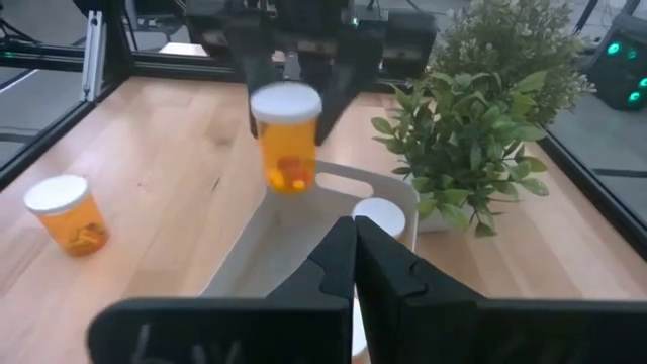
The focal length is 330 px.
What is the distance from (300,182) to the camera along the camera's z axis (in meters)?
0.23

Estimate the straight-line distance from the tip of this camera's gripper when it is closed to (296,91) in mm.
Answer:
132

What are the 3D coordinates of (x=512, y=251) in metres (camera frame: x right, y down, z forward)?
(0.209, 0.075, 0.362)

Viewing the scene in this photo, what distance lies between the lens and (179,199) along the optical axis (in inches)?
15.12

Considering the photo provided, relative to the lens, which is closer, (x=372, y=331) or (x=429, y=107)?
(x=372, y=331)

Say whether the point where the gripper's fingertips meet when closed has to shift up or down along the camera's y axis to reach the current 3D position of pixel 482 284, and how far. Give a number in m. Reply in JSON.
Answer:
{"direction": "down", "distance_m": 0.082}

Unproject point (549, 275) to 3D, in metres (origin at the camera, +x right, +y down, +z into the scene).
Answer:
(0.235, 0.096, 0.340)

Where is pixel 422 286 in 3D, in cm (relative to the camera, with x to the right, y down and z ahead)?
(1.9, 2.0, 6.3)

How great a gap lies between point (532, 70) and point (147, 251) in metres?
0.44

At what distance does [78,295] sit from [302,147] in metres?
0.25

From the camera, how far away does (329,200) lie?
340 mm

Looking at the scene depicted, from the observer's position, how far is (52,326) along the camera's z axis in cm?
26.6

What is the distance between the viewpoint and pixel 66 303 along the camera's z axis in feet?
0.92

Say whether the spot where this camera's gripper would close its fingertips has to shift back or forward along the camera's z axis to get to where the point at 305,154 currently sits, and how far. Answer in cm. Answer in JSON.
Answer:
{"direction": "forward", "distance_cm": 11.2}

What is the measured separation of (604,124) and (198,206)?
11.534 feet

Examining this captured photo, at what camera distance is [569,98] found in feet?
1.16

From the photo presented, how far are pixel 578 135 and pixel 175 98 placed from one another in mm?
3026

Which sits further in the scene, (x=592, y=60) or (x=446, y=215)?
(x=592, y=60)

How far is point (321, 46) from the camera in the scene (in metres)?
0.25

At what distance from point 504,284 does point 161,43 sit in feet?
2.49

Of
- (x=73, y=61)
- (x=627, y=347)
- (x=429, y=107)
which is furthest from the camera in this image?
(x=73, y=61)

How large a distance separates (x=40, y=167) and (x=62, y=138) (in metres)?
0.07

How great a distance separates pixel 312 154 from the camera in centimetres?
22.9

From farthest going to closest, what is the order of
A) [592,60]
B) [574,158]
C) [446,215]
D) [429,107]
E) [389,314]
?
[592,60] → [574,158] → [429,107] → [446,215] → [389,314]

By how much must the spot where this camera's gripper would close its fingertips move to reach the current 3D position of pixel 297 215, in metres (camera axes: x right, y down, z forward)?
(-0.038, 0.017, 0.248)

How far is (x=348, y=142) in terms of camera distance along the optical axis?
0.51 meters

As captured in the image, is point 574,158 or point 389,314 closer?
point 389,314
